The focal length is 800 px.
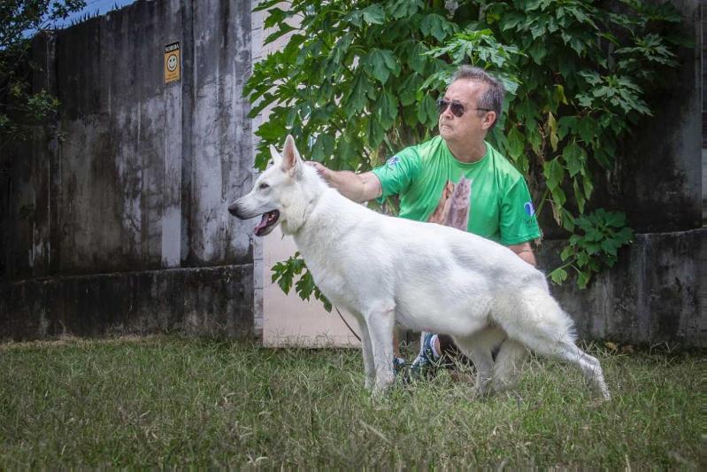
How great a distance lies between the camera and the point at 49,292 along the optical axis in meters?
9.81

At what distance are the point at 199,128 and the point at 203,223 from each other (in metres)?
0.98

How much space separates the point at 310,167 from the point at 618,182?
2937mm

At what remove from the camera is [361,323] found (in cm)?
341

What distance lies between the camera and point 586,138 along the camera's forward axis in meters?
5.14

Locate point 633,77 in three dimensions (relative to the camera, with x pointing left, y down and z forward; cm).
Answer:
(-185, -105, 531)

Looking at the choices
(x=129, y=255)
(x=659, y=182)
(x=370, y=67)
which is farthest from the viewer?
(x=129, y=255)

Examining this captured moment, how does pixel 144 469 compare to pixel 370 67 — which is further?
pixel 370 67

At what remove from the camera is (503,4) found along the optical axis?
4992 millimetres

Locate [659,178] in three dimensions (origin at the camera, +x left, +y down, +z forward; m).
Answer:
(-2.06, -0.39, 5.41)

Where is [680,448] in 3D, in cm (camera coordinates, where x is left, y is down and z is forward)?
(-98, 64, 241)

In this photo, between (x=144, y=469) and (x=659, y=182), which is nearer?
(x=144, y=469)

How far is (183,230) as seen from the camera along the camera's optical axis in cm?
829

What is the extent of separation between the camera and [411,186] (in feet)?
12.5

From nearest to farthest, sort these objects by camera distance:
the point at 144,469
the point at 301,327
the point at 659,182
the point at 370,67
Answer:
the point at 144,469 → the point at 370,67 → the point at 659,182 → the point at 301,327

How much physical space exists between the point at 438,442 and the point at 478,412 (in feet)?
1.16

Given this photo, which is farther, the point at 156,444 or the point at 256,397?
the point at 256,397

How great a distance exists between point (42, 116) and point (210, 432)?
27.4ft

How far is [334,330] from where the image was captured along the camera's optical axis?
6.37 meters

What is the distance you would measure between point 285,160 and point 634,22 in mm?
3113

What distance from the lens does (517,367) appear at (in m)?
3.39

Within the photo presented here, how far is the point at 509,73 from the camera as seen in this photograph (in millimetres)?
4551

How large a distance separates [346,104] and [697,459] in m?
2.93
